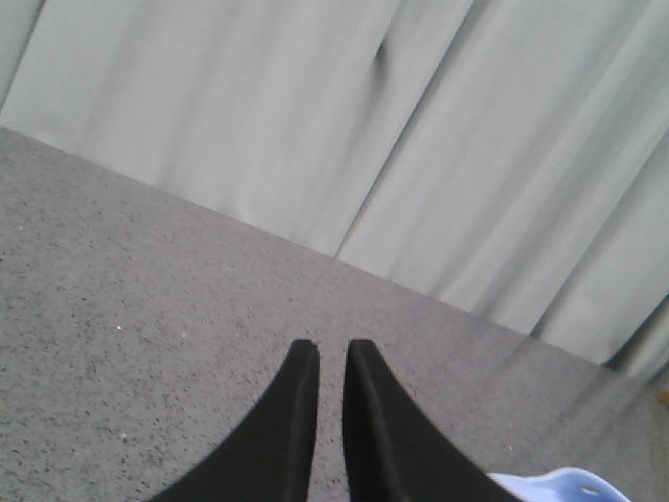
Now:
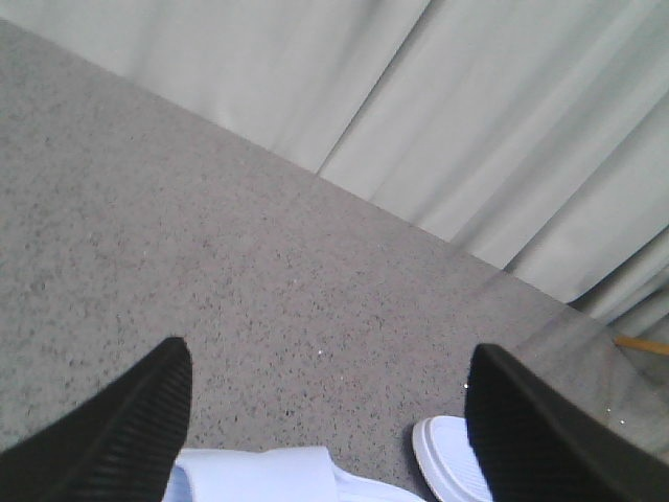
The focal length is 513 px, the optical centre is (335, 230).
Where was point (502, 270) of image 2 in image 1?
[528, 336]
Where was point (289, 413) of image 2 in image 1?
[335, 481]
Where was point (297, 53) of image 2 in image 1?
[306, 148]
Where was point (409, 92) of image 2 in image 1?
[412, 171]
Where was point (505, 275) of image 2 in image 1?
[532, 341]
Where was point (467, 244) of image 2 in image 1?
[489, 312]
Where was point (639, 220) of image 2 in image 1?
[655, 272]
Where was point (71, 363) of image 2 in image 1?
[125, 440]
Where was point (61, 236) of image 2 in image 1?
[108, 325]
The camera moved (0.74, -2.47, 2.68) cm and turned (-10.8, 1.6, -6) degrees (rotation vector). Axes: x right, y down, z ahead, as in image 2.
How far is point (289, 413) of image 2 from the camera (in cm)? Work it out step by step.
Same point in image 1: (335, 481)
Lens distortion: small
With the camera's turn undone = (335, 481) rotated by (10.8, -1.6, 6) degrees = (302, 368)
Disparity in y = 368 - 413 = -45 px
Pixels from centre = 368 - 230 = 138 px
Depth = (focal length × move down - pixels from centre × move ahead) / disparity = (513 × (-2.47) - 138 × 2.68) / (-45) = (-1267.11 - 369.84) / (-45) = -1636.95 / (-45) = 36.4 cm
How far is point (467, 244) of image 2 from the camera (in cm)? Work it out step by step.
Same point in image 1: (489, 312)
Lens distortion: small
With the camera's turn undone = (489, 312) rotated by (10.8, -1.6, 6) degrees = (467, 229)
Disparity in y = 229 - 244 = -15 px
Pixels from centre = 229 - 230 = -1 px
Depth = (focal length × move down - pixels from centre × move ahead) / disparity = (513 × (-2.47) - (-1) × 2.68) / (-15) = (-1267.11 - (-2.68)) / (-15) = -1264.43 / (-15) = 84.3 cm
